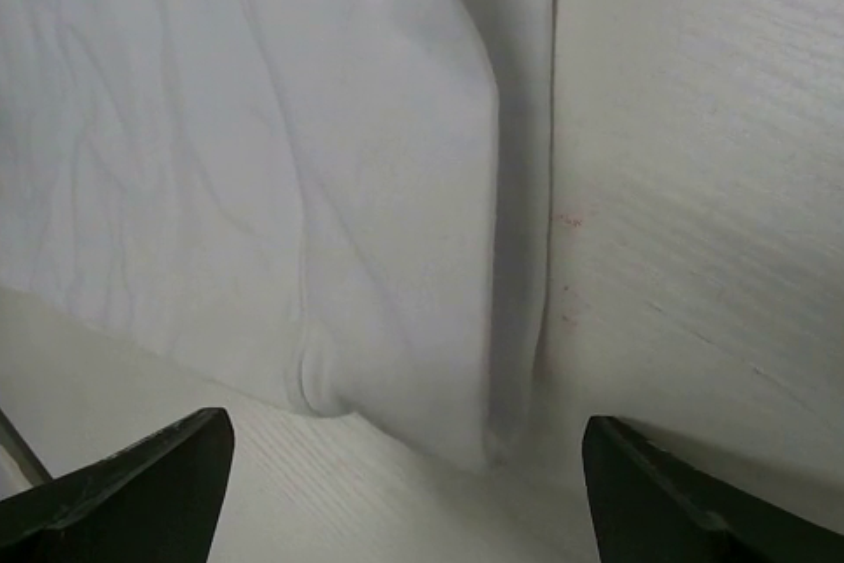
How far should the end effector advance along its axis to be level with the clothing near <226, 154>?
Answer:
~9.8 cm.
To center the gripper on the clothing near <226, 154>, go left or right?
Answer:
Left.
